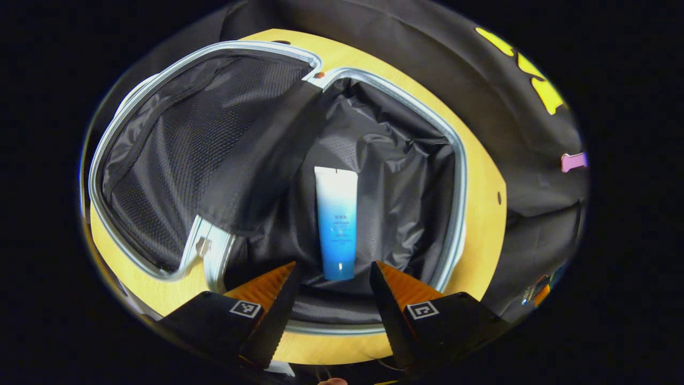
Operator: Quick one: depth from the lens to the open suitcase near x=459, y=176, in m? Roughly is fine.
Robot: It's roughly 0.18 m from the lens.
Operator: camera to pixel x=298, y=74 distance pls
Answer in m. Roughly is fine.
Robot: Estimated at 0.15 m.
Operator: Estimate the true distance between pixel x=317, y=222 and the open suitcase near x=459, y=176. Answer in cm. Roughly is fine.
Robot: The distance is about 19 cm.
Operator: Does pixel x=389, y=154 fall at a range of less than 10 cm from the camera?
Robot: No.
